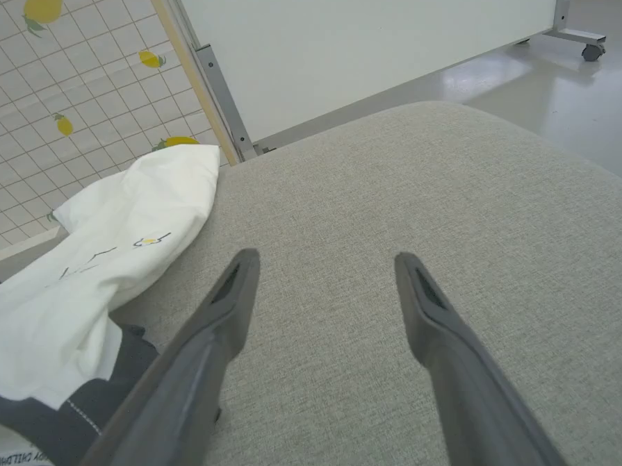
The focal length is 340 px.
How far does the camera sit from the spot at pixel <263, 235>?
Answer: 280mm
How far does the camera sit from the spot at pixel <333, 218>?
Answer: 278mm
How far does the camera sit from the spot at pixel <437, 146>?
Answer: 330mm
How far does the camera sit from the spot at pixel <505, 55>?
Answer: 1255mm
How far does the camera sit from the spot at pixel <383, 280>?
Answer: 222mm
